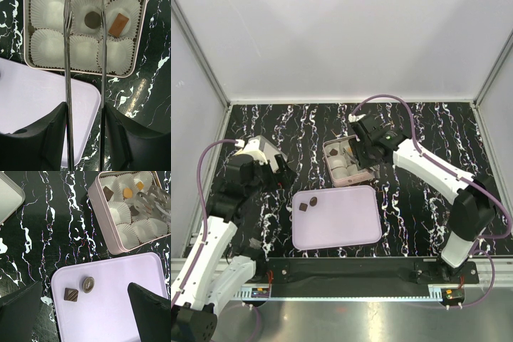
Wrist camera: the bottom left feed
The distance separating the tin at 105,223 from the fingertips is 23.5 cm.
